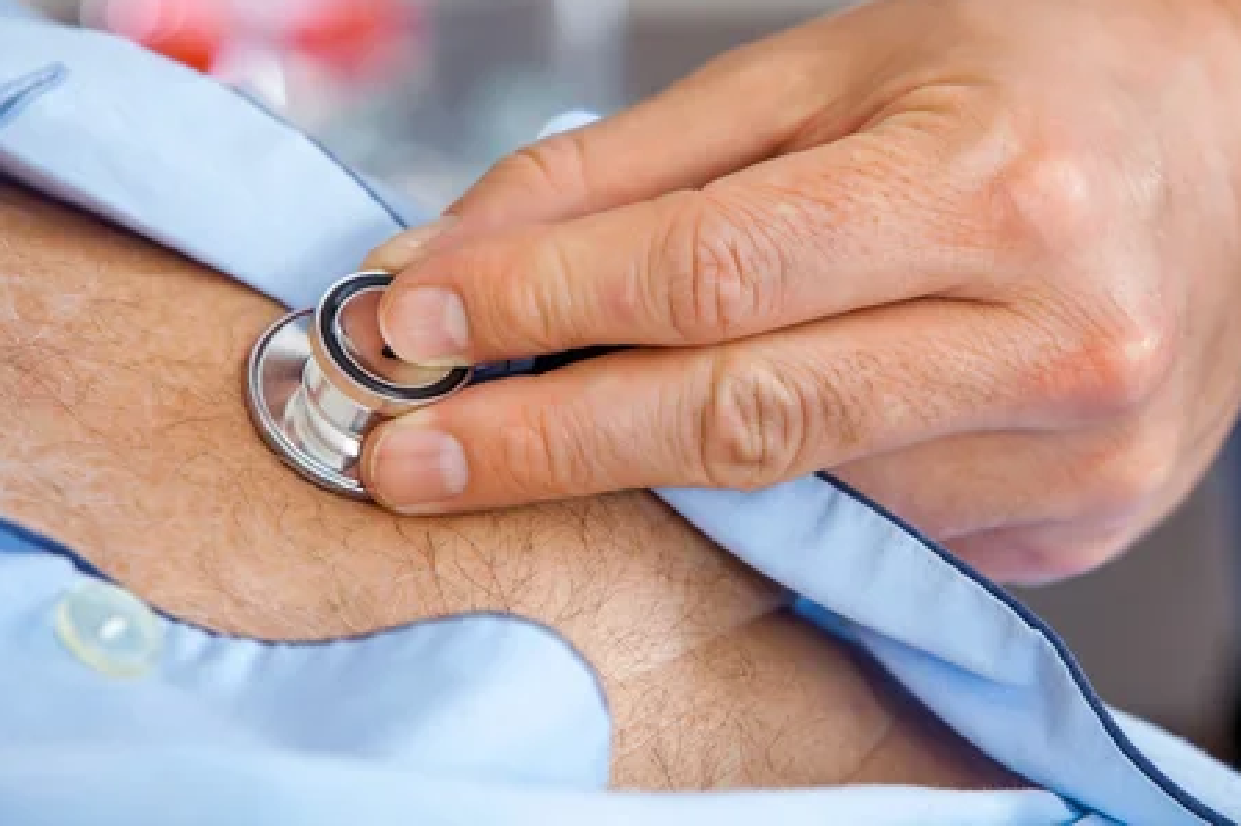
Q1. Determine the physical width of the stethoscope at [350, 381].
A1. 1.5 inches

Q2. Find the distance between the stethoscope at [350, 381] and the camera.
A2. 20.2 inches

